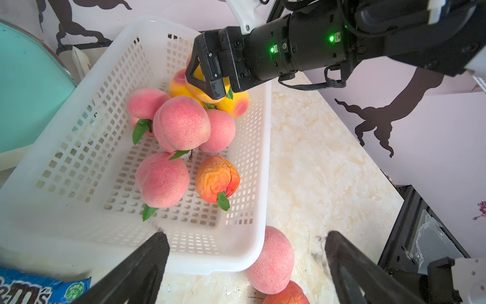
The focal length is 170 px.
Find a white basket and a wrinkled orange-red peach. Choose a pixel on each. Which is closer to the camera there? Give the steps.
White basket: at (71, 206), depth ≈ 20.3 cm
Wrinkled orange-red peach: at (216, 176), depth ≈ 25.8 cm
Comparison: 20.3 < 25.8
Closer: white basket
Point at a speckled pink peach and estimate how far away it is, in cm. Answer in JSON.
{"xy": [269, 273], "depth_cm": 23.1}
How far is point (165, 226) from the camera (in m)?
0.26
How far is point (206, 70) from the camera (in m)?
0.20
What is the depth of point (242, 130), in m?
0.36
